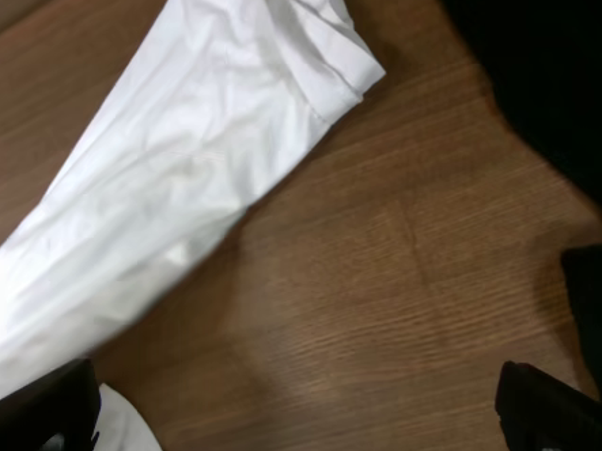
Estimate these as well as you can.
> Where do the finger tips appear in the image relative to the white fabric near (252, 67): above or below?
below
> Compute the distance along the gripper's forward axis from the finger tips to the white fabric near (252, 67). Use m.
0.249 metres
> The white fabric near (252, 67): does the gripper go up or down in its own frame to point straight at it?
up
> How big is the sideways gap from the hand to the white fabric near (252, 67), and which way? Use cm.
4.0 centimetres to the left
